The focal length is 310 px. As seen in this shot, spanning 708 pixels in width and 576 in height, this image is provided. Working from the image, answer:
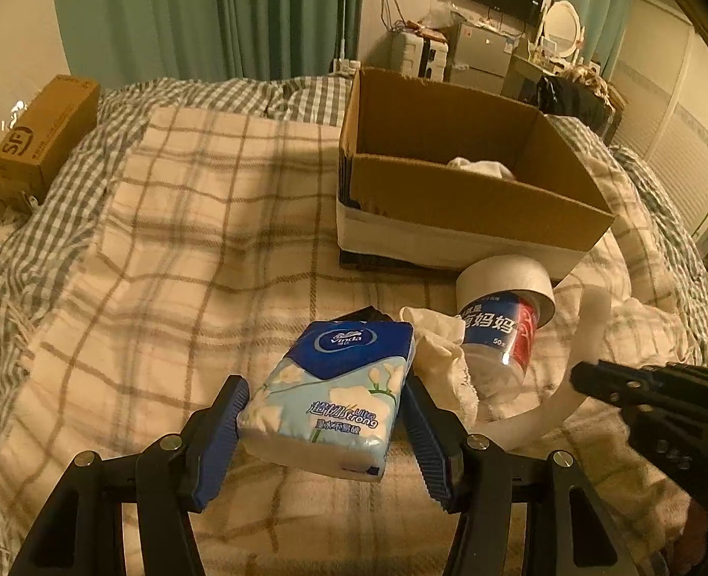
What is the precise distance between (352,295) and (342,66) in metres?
1.680

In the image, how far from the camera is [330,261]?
0.251 meters

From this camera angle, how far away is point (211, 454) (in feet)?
0.223

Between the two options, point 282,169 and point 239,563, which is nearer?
point 239,563

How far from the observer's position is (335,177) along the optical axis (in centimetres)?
31.4

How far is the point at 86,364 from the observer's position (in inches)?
5.85

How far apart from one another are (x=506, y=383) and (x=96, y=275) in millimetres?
319

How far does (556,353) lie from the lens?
21.8 centimetres

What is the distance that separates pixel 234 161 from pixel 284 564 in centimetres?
34.5

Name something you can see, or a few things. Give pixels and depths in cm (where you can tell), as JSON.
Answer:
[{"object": "mirror", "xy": [562, 23]}, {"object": "open cardboard box", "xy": [461, 200], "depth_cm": 17.8}, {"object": "plaid blanket", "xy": [183, 235], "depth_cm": 24.7}, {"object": "brown SF parcel", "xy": [42, 134]}, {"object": "blue Vinda tissue pack", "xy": [330, 397], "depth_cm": 9.2}]

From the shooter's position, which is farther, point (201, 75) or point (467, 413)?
point (201, 75)

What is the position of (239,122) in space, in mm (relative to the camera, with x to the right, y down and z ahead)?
(-136, -207, 326)

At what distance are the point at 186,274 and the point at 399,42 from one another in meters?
1.910

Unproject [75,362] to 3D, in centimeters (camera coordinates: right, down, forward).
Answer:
(-18.7, 4.8, 14.3)

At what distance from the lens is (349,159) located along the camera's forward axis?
0.540 feet

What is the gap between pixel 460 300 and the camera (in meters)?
0.228

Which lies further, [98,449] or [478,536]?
[98,449]

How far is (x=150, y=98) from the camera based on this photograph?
321 mm
